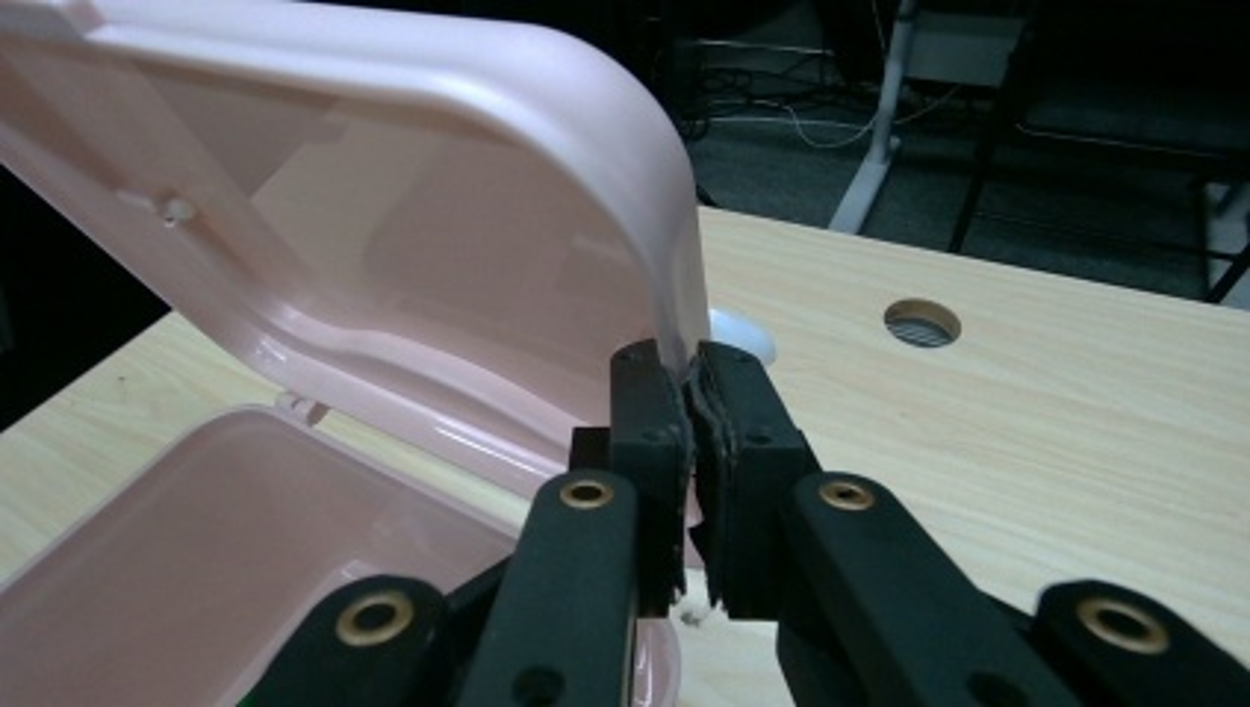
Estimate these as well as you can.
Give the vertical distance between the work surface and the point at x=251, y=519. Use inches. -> Its height is 3.1 in.
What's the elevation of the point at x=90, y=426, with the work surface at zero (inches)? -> Its height is 0.0 in.
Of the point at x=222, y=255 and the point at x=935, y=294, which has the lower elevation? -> It's the point at x=935, y=294.
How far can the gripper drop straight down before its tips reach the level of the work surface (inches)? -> I'd estimate 9.0 in.
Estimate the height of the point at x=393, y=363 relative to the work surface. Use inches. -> It's 6.4 in up.
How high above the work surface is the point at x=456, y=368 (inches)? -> Its height is 6.5 in.
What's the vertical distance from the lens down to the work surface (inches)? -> It's 12.4 in up.
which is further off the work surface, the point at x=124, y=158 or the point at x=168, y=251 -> The point at x=124, y=158 is higher.
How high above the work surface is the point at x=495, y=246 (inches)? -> Its height is 8.7 in.
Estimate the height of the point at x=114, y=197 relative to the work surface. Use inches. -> Its height is 8.8 in.
